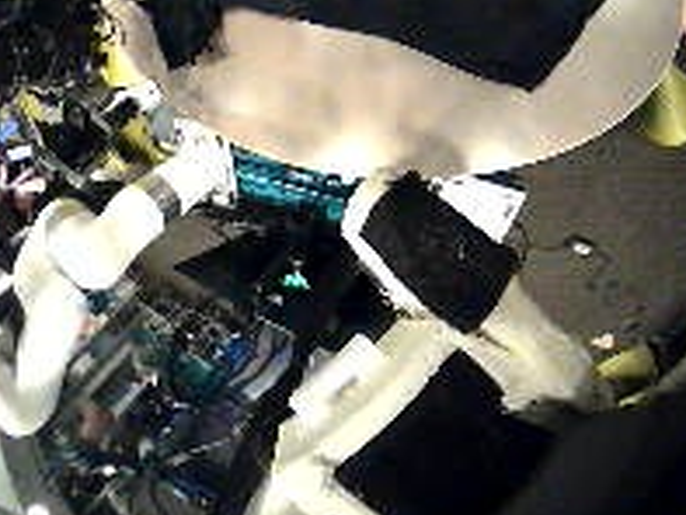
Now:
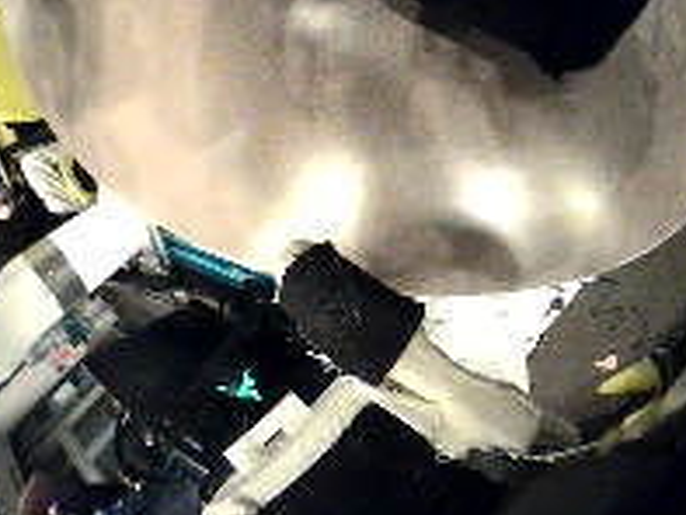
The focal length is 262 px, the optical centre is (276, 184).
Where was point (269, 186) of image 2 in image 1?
[338, 120]
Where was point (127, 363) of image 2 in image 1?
[208, 268]
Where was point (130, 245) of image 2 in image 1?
[212, 180]
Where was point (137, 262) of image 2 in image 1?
[210, 198]
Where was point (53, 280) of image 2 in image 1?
[161, 200]
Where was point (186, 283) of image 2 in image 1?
[248, 214]
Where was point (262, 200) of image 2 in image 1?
[333, 128]
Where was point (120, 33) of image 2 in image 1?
[251, 34]
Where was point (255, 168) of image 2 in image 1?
[331, 111]
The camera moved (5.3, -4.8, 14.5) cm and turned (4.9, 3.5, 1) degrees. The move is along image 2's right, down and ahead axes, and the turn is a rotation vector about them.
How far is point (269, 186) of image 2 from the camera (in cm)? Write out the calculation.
Match in image 1: (338, 120)
Lens distortion: small
Without the rotation = (338, 120) rotated by (-4.9, -3.5, -1) degrees = (320, 143)
Shift in x = 320 − 269 = 51 px
Pixels from centre = 320 − 276 = 44 px
Depth = (focal length × move right − pixels from centre × move ahead) ÷ shift = (262 × 5.3 − 44 × 14.5) ÷ 51 = (1388.6 − 638) ÷ 51 = 750.6 ÷ 51 = 14.7 cm
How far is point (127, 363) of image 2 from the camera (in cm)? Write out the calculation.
Match in image 1: (208, 268)
Lens distortion: too large to triangulate
Estimated depth ≈ 26.8 cm
